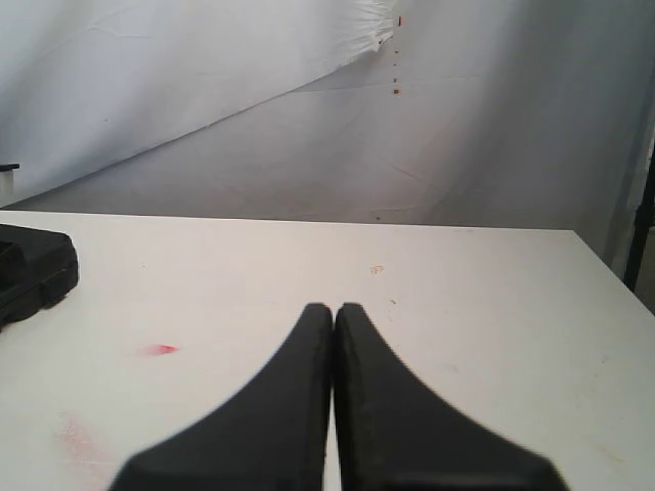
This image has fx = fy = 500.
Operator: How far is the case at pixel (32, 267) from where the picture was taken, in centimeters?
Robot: about 47.9 cm
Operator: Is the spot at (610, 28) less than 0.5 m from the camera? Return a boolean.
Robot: false
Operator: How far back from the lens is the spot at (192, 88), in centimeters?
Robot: about 93.4 cm
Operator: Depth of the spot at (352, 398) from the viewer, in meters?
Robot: about 0.077 m
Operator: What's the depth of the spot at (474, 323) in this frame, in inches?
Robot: about 19.6 in
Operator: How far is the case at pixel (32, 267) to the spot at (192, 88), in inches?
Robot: about 21.3 in
